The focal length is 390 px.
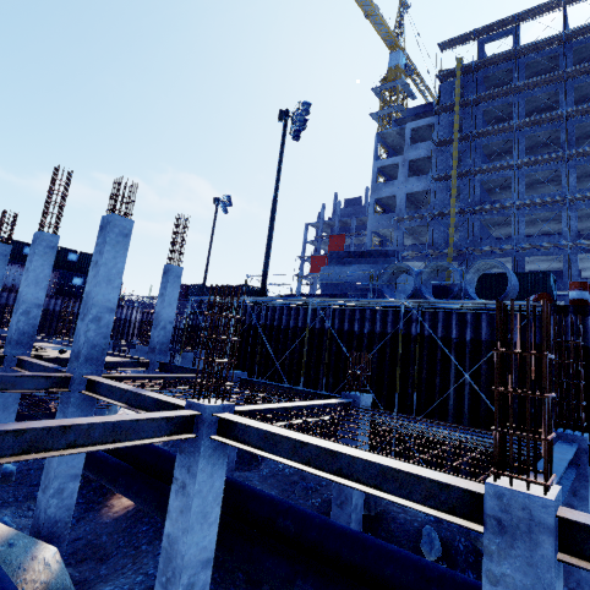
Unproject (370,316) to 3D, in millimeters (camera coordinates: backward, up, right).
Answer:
(-15809, -819, 3100)

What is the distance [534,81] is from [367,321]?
33.9 meters

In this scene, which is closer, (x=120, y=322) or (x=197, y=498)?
(x=197, y=498)

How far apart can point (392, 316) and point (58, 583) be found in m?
11.9

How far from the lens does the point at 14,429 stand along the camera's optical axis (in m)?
4.92

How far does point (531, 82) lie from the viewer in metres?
34.0

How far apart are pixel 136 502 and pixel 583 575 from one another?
10.1 m

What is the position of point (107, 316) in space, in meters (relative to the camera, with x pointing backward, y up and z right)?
(-10.55, -0.50, -4.79)

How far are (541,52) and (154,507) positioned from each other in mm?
46692

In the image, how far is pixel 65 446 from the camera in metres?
5.47

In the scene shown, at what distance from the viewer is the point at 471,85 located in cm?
3911

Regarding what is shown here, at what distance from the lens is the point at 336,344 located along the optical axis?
16644mm

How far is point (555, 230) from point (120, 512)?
4309 centimetres

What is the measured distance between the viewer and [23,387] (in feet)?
31.2

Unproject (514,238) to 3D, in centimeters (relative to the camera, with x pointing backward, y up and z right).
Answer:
(-3268, 504, 1929)

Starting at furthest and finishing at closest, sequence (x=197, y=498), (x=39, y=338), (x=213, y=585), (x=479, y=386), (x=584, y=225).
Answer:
(x=584, y=225) > (x=39, y=338) > (x=479, y=386) > (x=213, y=585) > (x=197, y=498)

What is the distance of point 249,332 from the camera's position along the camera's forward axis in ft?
66.4

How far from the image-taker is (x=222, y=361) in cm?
707

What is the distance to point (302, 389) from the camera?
1197cm

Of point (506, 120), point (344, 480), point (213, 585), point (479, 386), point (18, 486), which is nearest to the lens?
point (344, 480)

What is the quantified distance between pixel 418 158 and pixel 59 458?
42.2m

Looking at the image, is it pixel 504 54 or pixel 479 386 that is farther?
pixel 504 54

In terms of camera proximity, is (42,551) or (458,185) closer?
(42,551)
